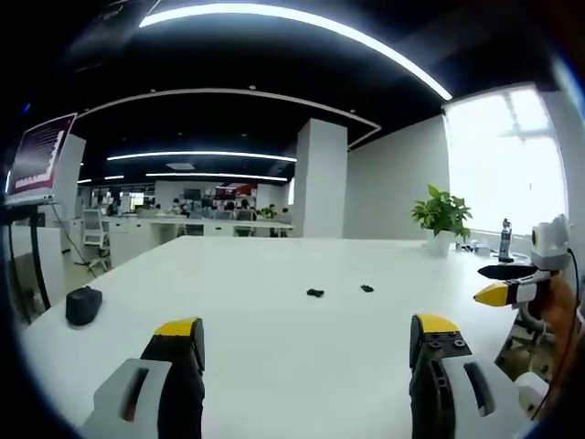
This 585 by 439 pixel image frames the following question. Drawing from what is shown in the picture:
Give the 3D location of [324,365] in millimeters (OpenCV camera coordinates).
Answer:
(23, 135, 156)

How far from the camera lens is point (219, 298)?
11.21 inches

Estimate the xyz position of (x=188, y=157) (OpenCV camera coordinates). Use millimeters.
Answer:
(-3030, -1933, 4353)

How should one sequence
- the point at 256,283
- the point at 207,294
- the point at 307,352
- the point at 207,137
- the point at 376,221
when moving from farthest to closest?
the point at 207,137
the point at 376,221
the point at 256,283
the point at 207,294
the point at 307,352

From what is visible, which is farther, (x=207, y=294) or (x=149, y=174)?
(x=149, y=174)

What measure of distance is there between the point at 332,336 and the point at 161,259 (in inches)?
19.20

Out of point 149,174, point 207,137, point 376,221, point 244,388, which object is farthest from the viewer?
point 149,174

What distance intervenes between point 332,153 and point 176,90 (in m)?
2.837

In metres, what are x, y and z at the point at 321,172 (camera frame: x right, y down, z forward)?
(0.337, -0.928, 3.065)

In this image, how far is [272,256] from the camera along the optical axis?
62.1cm

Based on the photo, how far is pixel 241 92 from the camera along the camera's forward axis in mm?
2258

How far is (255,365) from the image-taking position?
15.0cm

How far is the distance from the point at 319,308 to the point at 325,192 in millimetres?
2948

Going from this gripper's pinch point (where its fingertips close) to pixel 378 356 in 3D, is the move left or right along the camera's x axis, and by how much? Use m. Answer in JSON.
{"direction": "right", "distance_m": 0.088}

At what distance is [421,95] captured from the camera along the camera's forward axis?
178.6 centimetres

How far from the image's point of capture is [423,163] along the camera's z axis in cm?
222.5

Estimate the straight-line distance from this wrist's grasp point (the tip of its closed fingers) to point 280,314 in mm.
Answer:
158

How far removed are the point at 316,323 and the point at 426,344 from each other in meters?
0.192

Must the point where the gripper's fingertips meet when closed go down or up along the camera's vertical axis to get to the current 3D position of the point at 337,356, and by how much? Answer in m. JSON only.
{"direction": "down", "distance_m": 0.084}

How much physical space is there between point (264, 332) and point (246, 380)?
8.5 cm

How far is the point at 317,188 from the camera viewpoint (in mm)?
3070

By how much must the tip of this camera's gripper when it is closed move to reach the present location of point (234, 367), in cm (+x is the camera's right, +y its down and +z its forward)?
(-6.0, 8.0, 1.7)

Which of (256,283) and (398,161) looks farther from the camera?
(398,161)

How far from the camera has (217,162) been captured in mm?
4870

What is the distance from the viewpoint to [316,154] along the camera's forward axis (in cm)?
302.1

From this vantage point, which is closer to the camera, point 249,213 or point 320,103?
point 320,103

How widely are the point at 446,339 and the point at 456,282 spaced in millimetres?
477
